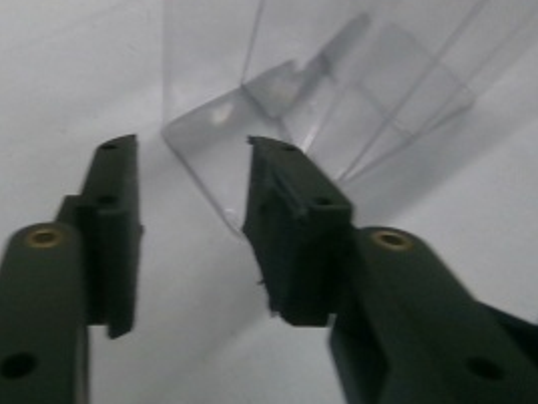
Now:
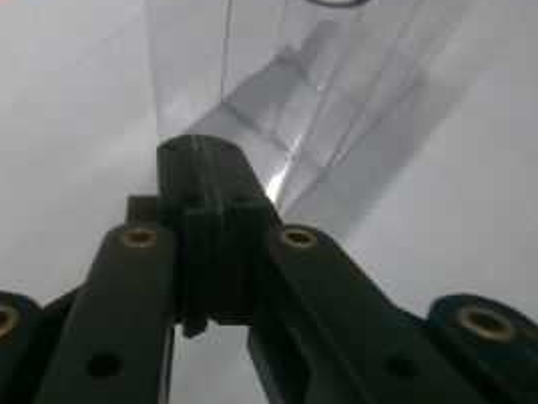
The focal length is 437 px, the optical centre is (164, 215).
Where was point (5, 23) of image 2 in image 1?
out of view
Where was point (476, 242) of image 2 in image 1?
out of view
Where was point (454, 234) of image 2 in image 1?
out of view
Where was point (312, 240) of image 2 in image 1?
on the gripper
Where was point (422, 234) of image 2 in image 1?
out of view
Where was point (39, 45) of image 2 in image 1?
out of view
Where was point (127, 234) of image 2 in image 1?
on the gripper
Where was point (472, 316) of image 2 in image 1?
on the gripper
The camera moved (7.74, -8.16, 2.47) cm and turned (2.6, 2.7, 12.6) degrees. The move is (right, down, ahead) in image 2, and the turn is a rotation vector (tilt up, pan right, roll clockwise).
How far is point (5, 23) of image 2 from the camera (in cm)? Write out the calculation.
In image 1: out of view, so can't triangulate
Depth: about 23.6 cm
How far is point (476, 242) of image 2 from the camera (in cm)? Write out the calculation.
In image 1: out of view, so can't triangulate
Depth: about 16.4 cm
